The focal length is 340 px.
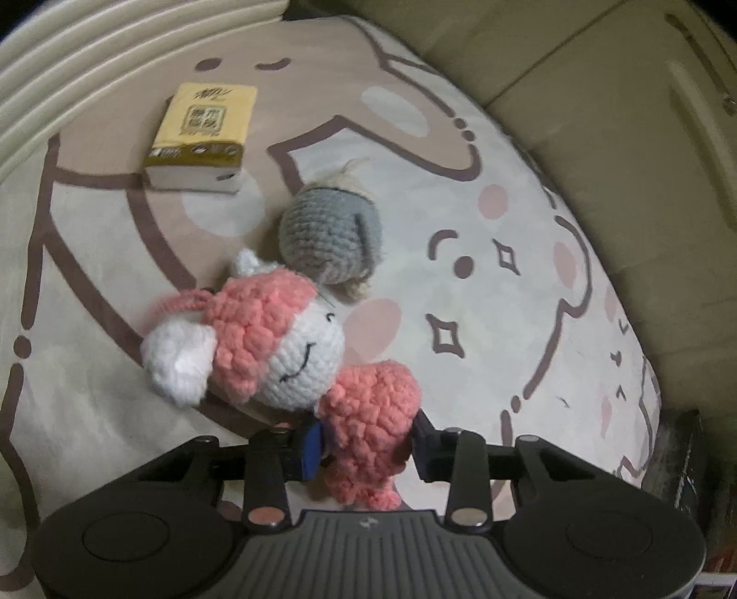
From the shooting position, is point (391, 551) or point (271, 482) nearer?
point (391, 551)

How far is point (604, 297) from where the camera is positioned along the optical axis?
32.6 cm

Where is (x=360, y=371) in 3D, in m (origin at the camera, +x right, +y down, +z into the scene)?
(-0.003, 0.014, 0.136)

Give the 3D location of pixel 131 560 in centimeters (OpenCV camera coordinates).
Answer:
(-4.1, 3.9, 3.9)

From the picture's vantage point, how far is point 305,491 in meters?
0.158

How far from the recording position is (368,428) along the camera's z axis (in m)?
0.124

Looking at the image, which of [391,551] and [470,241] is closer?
[391,551]

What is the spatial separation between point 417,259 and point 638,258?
0.310 metres

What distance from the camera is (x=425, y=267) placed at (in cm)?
21.7

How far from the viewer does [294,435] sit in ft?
0.351

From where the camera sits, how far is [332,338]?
125 millimetres

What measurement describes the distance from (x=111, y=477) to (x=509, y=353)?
0.862ft

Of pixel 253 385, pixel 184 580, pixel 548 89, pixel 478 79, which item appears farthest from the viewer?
pixel 478 79

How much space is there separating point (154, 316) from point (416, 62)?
33.2 centimetres

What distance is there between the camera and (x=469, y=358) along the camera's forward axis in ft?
0.722

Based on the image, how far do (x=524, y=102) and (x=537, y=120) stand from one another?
24mm

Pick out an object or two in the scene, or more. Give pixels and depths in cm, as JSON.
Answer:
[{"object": "pink crocheted doll", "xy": [295, 349], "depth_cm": 11.7}, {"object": "cartoon mat", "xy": [506, 349], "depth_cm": 23.8}]

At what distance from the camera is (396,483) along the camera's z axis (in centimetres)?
18.1
